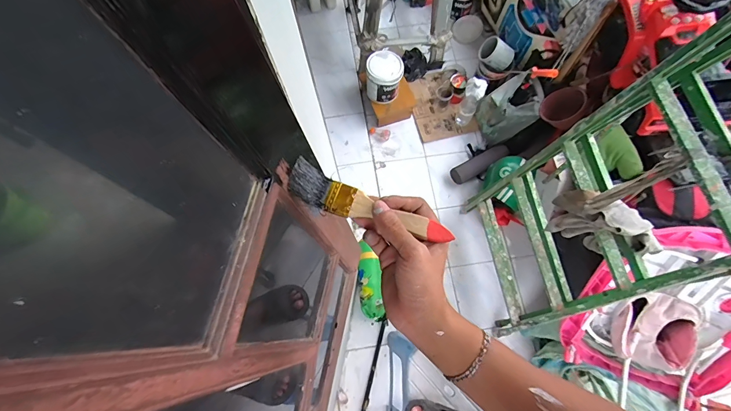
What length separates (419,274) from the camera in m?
0.313

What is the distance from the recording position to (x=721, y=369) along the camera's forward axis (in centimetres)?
117.1

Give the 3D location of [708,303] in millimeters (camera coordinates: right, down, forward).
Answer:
(1093, 313, 1149)

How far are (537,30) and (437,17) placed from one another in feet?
1.644

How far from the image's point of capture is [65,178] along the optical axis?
164.4cm

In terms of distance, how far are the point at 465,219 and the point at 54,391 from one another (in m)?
1.756

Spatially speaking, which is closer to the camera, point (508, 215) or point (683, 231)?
point (683, 231)

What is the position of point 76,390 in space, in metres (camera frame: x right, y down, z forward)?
(-0.119, 0.076, 0.148)

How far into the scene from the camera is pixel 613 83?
5.005 ft

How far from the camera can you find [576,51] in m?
1.621

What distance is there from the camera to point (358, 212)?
1.150 ft

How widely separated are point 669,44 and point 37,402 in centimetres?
182.4

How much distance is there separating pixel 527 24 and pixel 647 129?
83.3 cm

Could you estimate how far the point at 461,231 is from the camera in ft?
5.765

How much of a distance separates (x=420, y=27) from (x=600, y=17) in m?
1.063

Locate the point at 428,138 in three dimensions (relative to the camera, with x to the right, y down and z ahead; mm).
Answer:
(344, -366, 1972)

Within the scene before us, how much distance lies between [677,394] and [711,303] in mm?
358

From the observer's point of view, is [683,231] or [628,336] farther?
[628,336]

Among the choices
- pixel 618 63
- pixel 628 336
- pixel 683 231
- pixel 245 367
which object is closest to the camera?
pixel 245 367

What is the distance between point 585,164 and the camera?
1027mm

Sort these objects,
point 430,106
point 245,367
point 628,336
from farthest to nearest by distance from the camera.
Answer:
1. point 430,106
2. point 628,336
3. point 245,367

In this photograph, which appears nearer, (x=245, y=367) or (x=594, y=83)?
(x=245, y=367)

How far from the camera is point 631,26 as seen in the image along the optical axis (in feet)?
4.643
